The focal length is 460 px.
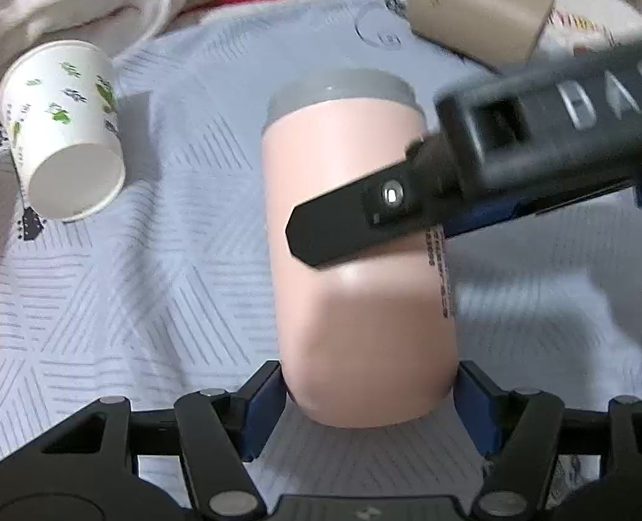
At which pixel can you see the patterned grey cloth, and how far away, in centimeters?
(144, 302), 19.8 centimeters

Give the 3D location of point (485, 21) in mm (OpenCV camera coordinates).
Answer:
(118, -178, 291)

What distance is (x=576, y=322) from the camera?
0.728ft

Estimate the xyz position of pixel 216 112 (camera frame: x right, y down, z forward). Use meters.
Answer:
(-0.068, -0.094, 0.277)

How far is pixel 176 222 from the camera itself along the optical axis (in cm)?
22.6

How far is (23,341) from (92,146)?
0.09 meters

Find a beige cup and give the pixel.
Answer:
(476, 13)

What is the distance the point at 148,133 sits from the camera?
0.26 metres

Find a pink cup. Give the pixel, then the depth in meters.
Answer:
(359, 266), 0.117 meters

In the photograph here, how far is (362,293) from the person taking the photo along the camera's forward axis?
0.382 ft

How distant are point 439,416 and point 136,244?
0.16 metres

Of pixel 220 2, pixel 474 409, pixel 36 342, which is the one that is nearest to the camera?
pixel 474 409

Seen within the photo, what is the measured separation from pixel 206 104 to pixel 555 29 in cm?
43.4

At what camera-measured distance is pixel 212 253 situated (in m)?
0.22

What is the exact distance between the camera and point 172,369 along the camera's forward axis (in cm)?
18.3

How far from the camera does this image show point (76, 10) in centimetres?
22.8

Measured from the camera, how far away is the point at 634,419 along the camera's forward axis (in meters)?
0.08

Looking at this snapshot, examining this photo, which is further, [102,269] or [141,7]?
[141,7]

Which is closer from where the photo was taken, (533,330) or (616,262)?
(533,330)

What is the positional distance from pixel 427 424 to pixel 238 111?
21.5cm

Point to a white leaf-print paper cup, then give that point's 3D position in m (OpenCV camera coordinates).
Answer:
(64,130), at (-0.118, -0.059, 0.180)
